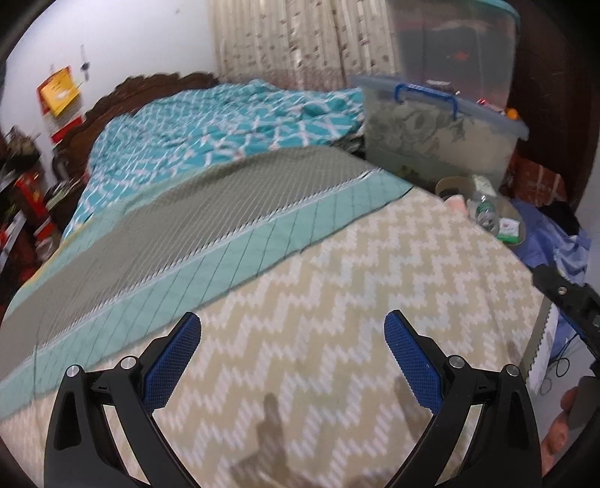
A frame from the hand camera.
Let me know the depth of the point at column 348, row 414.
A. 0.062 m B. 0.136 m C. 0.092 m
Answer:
B
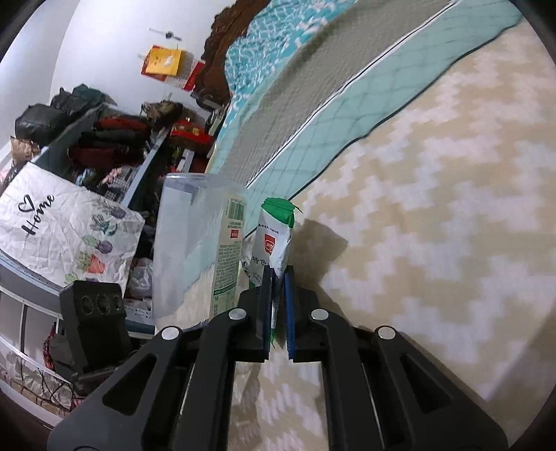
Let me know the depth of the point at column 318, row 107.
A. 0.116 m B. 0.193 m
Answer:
B
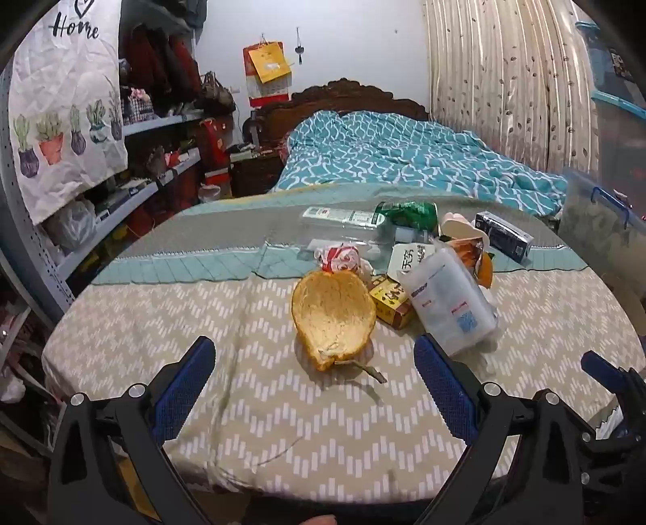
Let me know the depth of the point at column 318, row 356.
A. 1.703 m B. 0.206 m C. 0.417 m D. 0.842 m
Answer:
B
